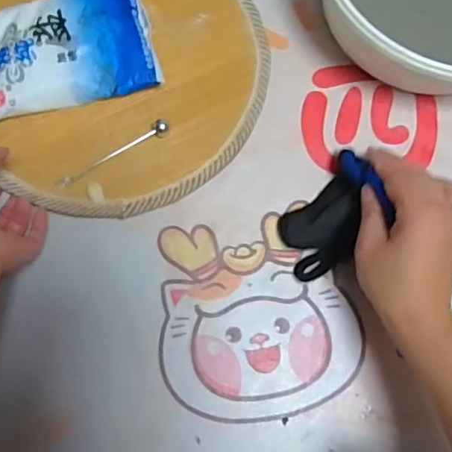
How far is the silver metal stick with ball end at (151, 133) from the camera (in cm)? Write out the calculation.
Edges: (61, 186), (167, 121)
Physical size ≈ 10.6 cm
Apparent size = √((167 - 61)² + (186 - 121)²) = 124 px
Focal length ≈ 520 px
Distance = focal length · physical size / apparent size = 520 · 10.6 / 124 = 44.5 cm
